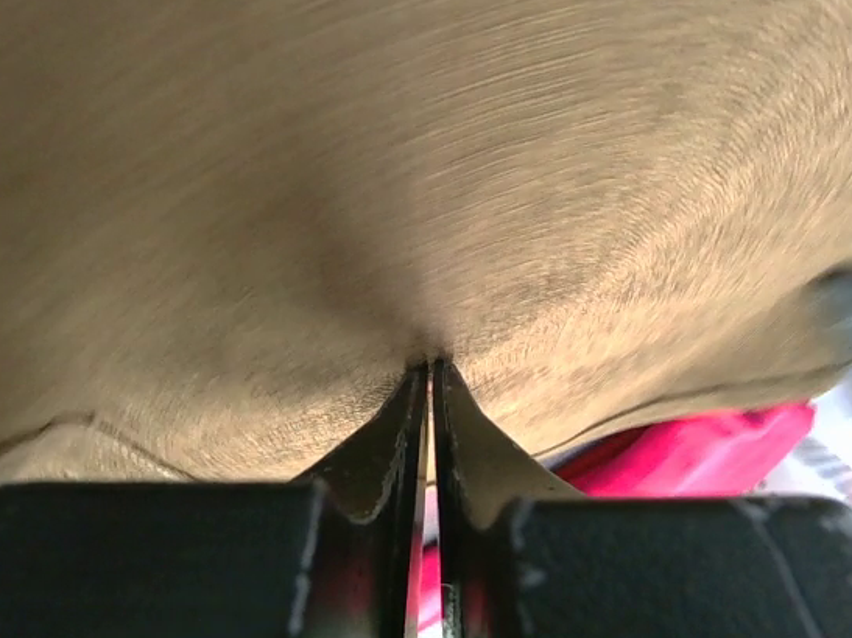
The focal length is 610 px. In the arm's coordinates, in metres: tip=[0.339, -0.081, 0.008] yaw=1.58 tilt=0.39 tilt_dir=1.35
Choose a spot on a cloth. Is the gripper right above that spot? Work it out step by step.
Cloth: pixel (257, 165)
Going straight down, the gripper lands at: (427, 376)
Gap right in the picture ≈ -0.023 m
Gap up in the picture ≈ 0.077 m
Picture right, in the arm's axes = (cos(yaw), sin(yaw)) = (cos(1.58), sin(1.58)) = (-0.009, 1.000)
Picture up, in the arm's axes = (-sin(yaw), cos(yaw)) = (-1.000, -0.009)
Move = gap right × picture right + gap up × picture up = -0.023 × (-0.009, 1.000) + 0.077 × (-1.000, -0.009) = (-0.077, -0.024) m
New position = tip + move = (0.339, -0.081) + (-0.077, -0.024) = (0.262, -0.105) m
Distance to move = √((-0.077)² + (-0.024)²) = 0.081 m
Lined up (within 0.02 m)? 0.081 ≥ 0.02, so no
